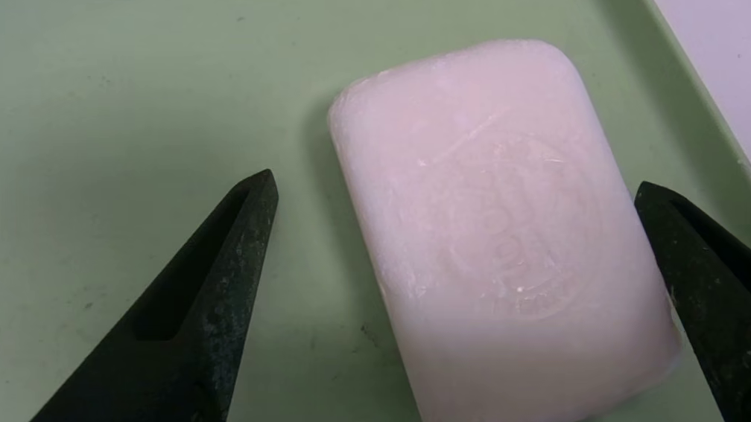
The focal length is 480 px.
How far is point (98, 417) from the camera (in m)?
0.062
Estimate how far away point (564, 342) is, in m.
0.097
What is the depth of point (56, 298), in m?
0.115
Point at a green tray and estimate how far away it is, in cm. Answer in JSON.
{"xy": [94, 87], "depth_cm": 12.4}
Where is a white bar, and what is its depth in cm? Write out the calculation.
Position in the image: (501, 243)
Opposite edges: (377, 281), (632, 199)
Size in the image = √((632 - 377)² + (281 - 199)²) = 268 px
Physical size ≈ 5.7 cm
Depth = focal length · physical size / size in the image = 480 · 5.7 / 268 = 10.2 cm
